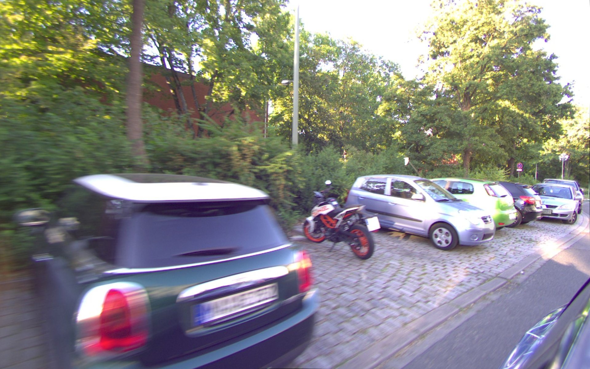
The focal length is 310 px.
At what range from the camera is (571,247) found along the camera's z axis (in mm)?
7253

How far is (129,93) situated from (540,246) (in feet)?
30.8

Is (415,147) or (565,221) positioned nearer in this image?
(565,221)

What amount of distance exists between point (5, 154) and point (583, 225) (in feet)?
52.0

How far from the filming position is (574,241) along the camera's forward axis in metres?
8.20

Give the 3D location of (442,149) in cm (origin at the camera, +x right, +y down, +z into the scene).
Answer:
(699, -138, 1409)

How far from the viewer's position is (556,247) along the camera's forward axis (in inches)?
285

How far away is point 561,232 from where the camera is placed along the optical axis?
9444 mm

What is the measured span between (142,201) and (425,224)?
21.0 ft

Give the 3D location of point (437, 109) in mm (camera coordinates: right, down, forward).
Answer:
(7163, -3385, 14946)

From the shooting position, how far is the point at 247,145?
6543mm

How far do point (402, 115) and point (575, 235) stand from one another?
8281 mm

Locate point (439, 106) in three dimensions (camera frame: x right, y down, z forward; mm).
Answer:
(7175, -3447, 14735)

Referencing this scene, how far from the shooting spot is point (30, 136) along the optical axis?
18.7 feet

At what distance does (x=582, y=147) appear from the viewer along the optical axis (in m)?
39.9

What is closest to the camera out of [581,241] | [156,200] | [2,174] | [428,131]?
[156,200]

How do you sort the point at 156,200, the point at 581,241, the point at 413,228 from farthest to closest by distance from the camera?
the point at 581,241 → the point at 413,228 → the point at 156,200

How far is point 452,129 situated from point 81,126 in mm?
15374

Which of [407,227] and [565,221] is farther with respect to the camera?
[565,221]

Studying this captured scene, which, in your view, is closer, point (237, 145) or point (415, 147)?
point (237, 145)

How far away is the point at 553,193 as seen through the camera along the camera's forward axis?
1254 cm

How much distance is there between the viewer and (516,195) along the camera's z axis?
8325 millimetres

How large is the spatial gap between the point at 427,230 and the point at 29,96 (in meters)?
13.4
